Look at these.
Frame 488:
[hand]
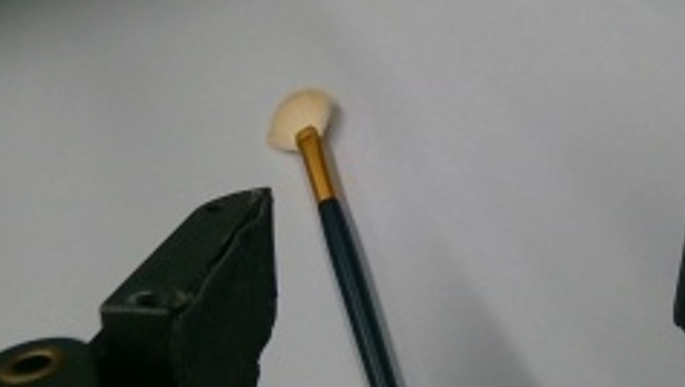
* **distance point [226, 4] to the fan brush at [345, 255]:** 16.6 cm.
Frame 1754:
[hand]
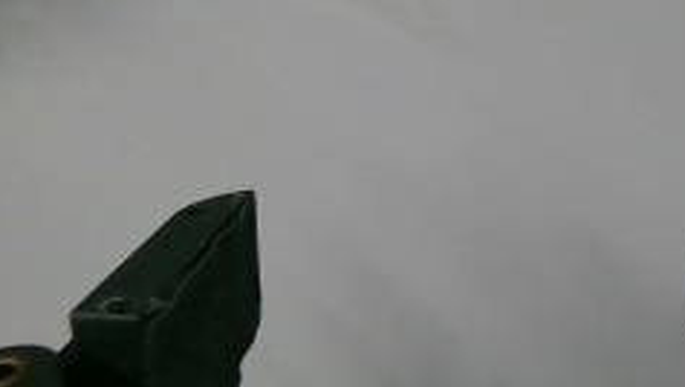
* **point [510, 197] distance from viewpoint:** 19.3 cm.
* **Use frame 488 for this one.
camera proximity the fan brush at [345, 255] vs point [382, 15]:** The fan brush at [345, 255].
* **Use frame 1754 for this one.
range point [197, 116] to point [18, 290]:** 8.6 cm.
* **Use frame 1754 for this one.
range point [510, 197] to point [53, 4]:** 26.4 cm.
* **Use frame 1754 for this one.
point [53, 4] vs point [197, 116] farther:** Point [53, 4].
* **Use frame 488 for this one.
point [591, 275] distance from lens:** 16.2 cm.
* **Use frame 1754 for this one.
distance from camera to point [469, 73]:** 23.7 cm.
